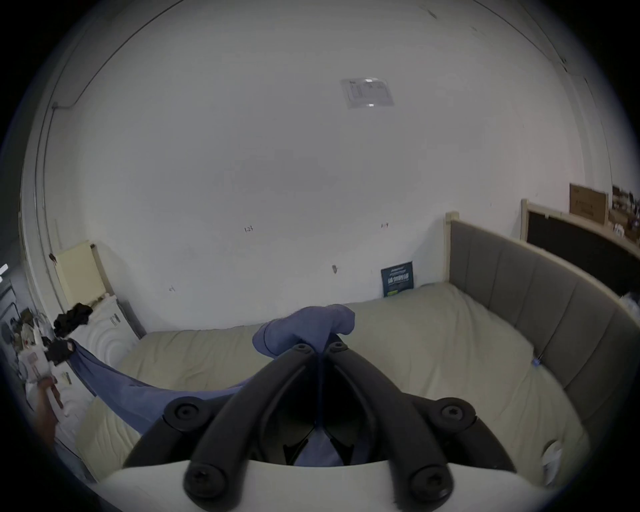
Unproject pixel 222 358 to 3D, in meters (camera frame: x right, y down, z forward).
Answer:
(-0.431, 0.453, 0.685)

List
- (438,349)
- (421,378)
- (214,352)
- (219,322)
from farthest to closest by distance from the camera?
1. (219,322)
2. (214,352)
3. (438,349)
4. (421,378)

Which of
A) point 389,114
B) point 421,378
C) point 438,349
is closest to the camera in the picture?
point 421,378

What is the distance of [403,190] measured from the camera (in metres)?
0.788

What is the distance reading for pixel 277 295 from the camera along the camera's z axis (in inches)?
36.86

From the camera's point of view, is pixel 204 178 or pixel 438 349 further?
pixel 204 178

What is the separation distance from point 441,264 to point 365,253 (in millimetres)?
455

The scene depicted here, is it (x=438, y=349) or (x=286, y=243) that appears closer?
(x=438, y=349)

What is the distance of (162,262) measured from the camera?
0.861m

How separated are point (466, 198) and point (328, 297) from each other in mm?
921

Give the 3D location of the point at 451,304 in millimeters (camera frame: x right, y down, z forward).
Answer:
(545, 202, 650)

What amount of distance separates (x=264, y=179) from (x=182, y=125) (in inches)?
22.46

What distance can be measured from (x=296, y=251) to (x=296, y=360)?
0.796 meters

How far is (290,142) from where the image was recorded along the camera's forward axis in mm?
710

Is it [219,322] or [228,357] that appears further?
[219,322]

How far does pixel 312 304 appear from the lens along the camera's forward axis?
959 millimetres

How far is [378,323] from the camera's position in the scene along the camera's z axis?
723 mm

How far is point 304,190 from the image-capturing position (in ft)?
2.564

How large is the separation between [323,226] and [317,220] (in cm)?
4.1

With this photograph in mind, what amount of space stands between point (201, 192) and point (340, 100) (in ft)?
2.513

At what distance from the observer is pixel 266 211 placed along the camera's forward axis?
31.64 inches

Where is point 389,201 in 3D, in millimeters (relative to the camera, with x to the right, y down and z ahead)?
(317, -250, 806)

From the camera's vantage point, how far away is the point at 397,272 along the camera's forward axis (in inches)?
36.16
